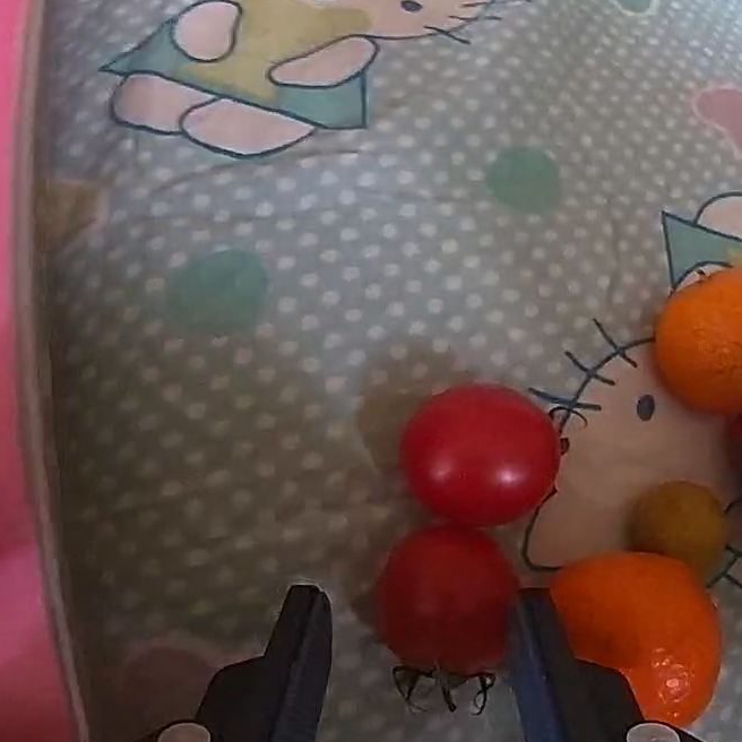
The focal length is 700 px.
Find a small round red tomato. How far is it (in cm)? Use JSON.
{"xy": [482, 457], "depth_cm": 12.8}
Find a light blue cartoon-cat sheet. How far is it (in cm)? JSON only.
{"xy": [450, 28], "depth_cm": 17.1}
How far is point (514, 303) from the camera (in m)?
0.157
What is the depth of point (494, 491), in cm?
13.0
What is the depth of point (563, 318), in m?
0.161
